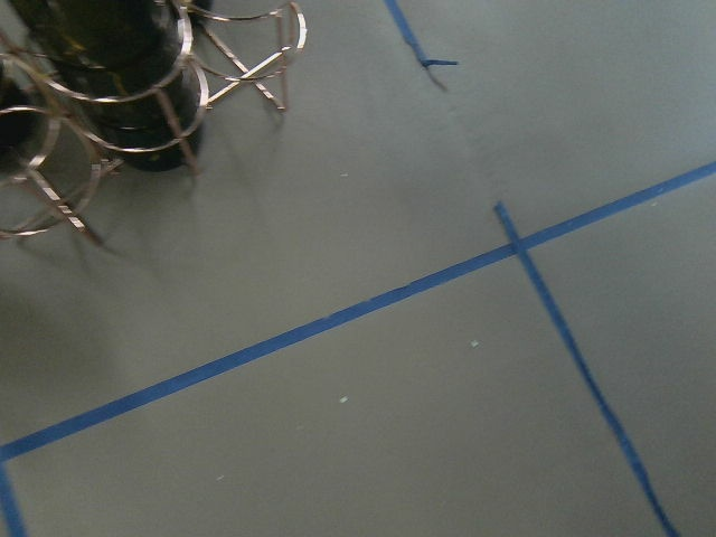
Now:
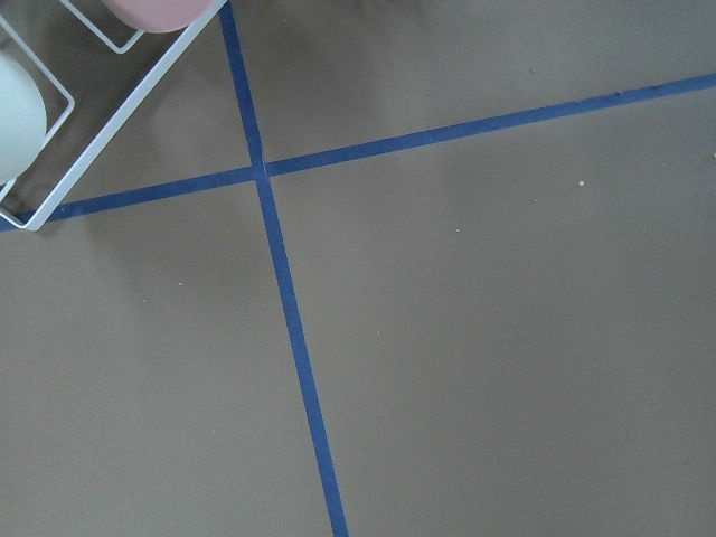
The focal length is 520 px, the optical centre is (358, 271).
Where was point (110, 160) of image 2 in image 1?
out of view
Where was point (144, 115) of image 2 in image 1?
out of view
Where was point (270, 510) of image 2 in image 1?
out of view
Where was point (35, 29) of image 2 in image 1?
out of view
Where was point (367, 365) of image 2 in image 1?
out of view
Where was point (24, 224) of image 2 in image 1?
out of view
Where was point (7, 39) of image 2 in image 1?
out of view
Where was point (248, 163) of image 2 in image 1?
out of view
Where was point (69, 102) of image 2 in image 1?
out of view
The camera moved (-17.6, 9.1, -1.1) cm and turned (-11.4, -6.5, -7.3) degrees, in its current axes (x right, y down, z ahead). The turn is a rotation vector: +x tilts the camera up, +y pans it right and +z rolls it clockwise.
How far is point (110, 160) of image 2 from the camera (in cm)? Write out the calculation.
Same point in image 1: out of view, so can't triangulate
Depth ≈ 34.6 cm
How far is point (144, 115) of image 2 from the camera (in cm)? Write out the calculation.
Same point in image 1: out of view, so can't triangulate
Depth ≈ 35.0 cm
